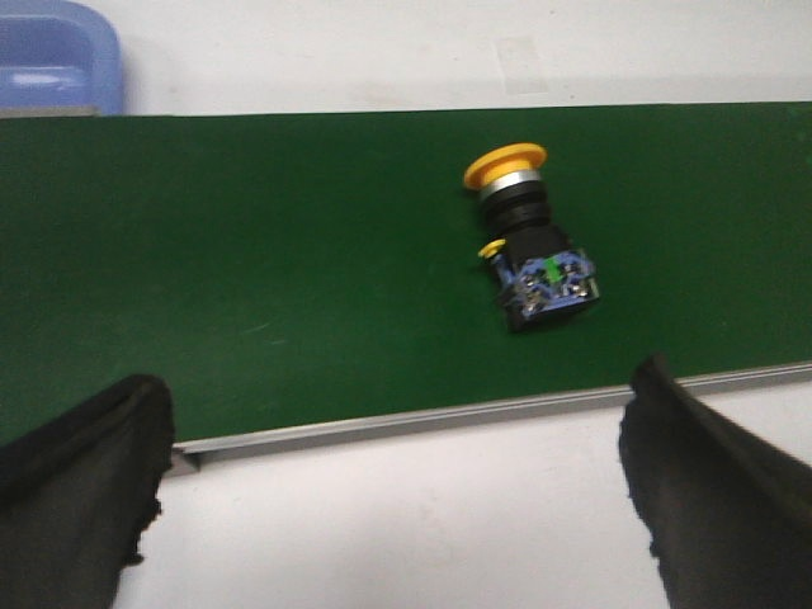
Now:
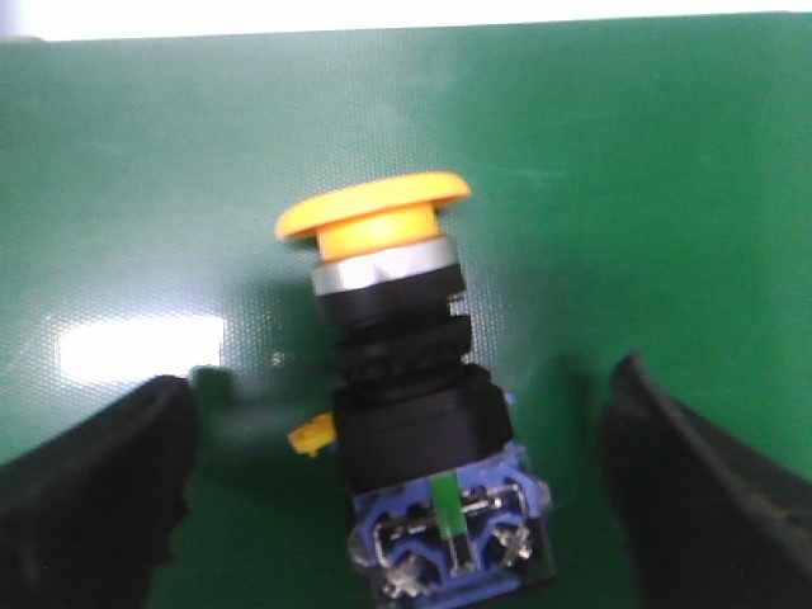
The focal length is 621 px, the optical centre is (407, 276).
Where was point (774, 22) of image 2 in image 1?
[535, 121]
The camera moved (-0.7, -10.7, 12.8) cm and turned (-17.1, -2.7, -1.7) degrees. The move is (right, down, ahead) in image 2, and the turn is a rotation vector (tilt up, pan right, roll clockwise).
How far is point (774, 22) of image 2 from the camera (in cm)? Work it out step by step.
Match in image 1: (535, 121)
Lens distortion: small
With the camera's turn undone = (535, 121) rotated by (17.1, 2.7, 1.7) degrees = (594, -97)
Shift in x = 594 - 774 = -180 px
Pixels from centre = 594 - 407 = 187 px
Depth = (focal length × move right - pixels from centre × move ahead) / shift = (621 × (-0.7) - 187 × 12.8) / (-180) = (-434.7 - 2393.6) / (-180) = -2828.3 / (-180) = 15.7 cm
